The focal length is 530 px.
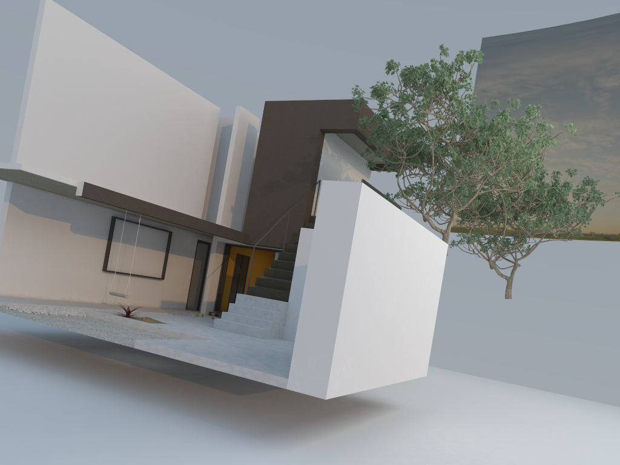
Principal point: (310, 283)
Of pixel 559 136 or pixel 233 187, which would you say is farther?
pixel 559 136

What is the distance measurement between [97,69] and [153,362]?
6.47m

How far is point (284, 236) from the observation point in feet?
43.6

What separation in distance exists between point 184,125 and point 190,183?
1533mm

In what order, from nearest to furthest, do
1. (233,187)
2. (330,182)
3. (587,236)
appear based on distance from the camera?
1. (330,182)
2. (233,187)
3. (587,236)

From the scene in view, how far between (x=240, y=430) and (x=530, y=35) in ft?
75.3

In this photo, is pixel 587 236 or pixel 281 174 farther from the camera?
pixel 587 236

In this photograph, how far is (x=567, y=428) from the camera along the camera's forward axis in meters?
10.2

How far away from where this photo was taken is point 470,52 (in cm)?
913

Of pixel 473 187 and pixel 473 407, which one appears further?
pixel 473 187

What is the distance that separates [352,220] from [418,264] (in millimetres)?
2571

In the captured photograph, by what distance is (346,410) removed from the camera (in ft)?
27.9

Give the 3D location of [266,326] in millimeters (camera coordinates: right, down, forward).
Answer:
(-822, 817, 10153)

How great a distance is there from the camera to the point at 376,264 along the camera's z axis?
648cm

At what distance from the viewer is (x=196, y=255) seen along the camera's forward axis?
1524 cm

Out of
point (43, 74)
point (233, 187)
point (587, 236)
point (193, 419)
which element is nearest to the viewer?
point (193, 419)

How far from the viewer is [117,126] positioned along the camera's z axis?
12.1m

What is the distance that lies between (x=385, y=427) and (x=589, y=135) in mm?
18030

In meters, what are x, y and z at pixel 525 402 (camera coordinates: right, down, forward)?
(5.25, 2.91, 13.05)

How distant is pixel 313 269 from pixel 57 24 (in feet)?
27.6

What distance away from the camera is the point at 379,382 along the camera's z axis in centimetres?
721

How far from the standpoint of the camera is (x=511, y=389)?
50.1ft

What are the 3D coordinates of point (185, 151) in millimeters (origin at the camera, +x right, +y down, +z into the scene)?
(-3302, -3486, 14186)
